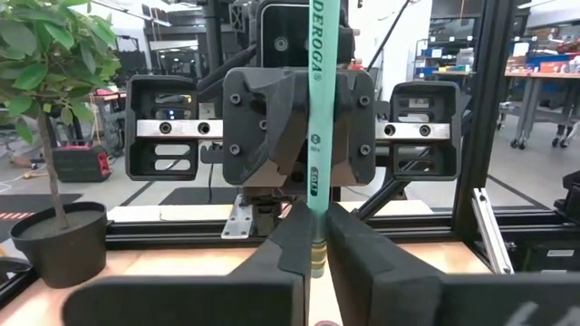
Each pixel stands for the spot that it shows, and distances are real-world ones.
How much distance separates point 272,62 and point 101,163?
3726 millimetres

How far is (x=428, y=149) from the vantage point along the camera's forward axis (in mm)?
175

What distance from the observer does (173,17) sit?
14.143ft

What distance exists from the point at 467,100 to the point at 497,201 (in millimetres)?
2526

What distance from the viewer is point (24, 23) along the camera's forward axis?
31.6 cm

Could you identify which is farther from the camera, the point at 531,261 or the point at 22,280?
the point at 531,261

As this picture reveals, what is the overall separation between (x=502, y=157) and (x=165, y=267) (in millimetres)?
4183

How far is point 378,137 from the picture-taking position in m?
0.159

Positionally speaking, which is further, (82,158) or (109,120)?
(109,120)

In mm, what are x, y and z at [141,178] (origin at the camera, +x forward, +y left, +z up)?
(162, 84, -7)

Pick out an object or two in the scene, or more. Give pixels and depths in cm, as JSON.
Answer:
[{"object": "teal pencil", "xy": [316, 136], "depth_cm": 8.9}]

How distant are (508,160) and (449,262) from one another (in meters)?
3.747

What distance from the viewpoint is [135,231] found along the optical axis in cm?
56.5

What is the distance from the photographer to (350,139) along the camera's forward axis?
0.143 m

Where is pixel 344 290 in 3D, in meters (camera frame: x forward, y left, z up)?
(0.079, -0.014, -0.034)

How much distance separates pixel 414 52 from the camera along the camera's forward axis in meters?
4.554

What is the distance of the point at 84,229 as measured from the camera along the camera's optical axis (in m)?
0.429

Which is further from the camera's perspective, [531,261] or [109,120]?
[109,120]
